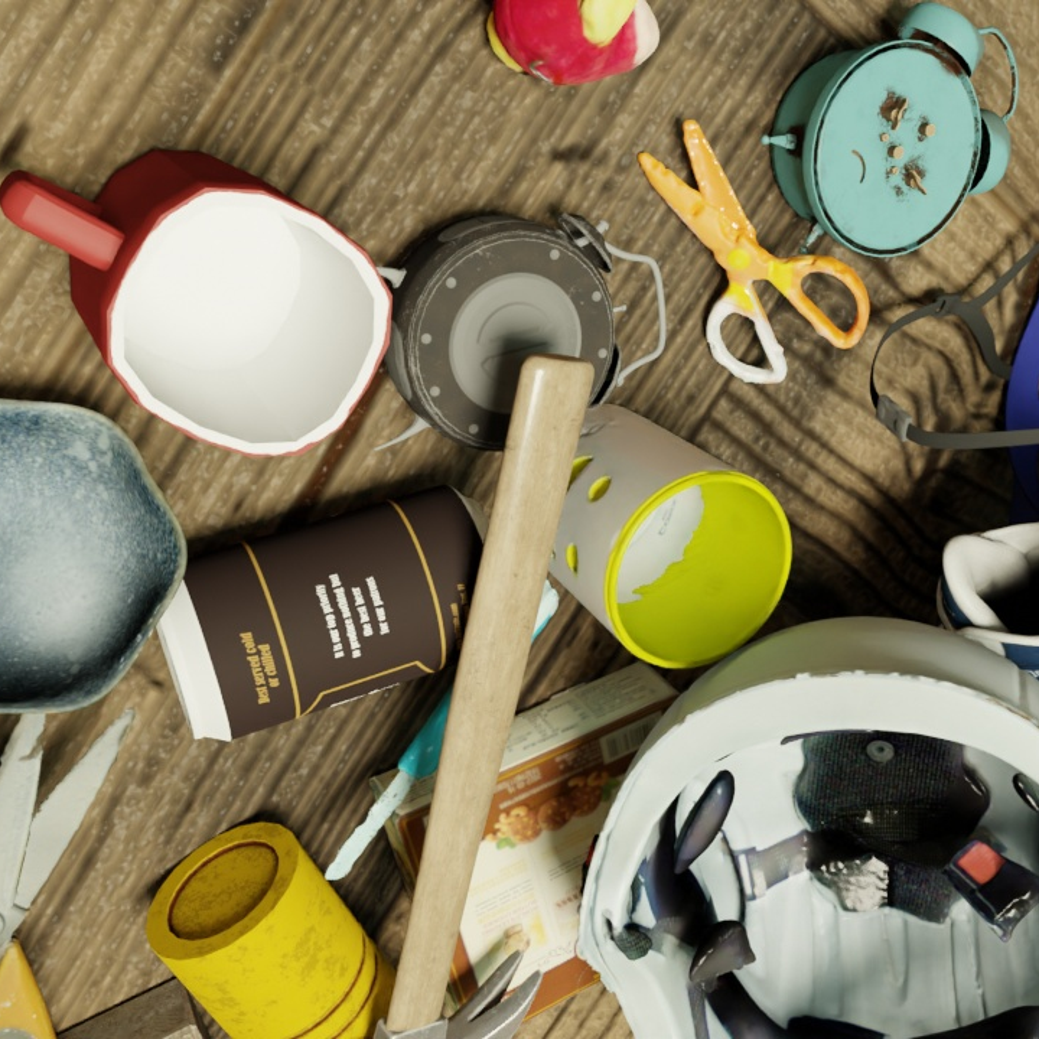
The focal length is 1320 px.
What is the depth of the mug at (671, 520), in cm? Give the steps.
Endpoints: (569, 475), (783, 594)
Actual size ≈ 10.2 cm
Size in the image = sqrt((783 - 569)^2 + (594 - 475)^2) = 245 px
Depth = focal length * actual size / size in the image = 1320 * 10.2 / 245 = 55.0 cm
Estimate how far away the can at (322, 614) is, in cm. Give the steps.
Endpoints: (159, 639), (487, 529)
Actual size ≈ 13.6 cm
Size in the image = sqrt((487 - 159)^2 + (639 - 529)^2) = 346 px
Depth = focal length * actual size / size in the image = 1320 * 13.6 / 346 = 51.9 cm
